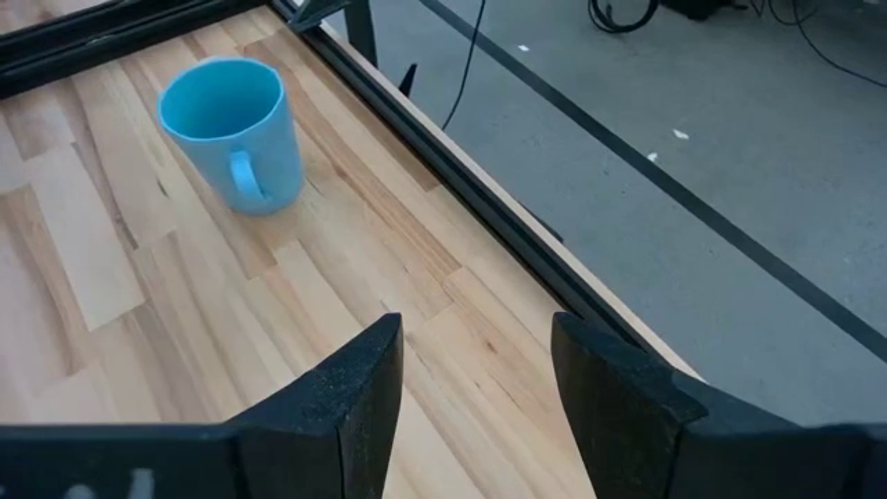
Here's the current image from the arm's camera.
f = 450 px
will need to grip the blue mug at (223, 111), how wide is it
84 millimeters
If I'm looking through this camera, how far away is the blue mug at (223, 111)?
368 millimeters
